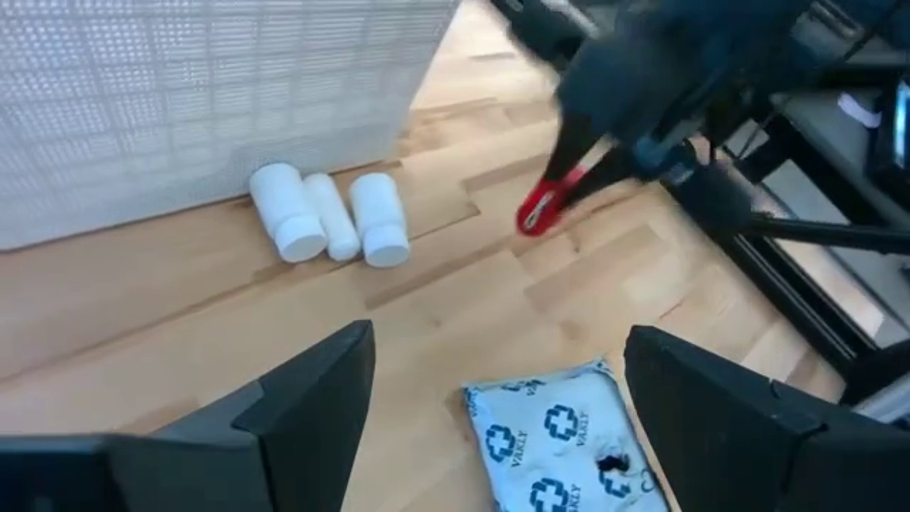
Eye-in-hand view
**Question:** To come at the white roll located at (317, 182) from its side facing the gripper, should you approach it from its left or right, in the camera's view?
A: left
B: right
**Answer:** B

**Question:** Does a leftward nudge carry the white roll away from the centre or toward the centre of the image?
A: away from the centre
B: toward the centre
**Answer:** A

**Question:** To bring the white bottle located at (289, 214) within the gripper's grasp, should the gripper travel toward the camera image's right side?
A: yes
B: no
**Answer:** B

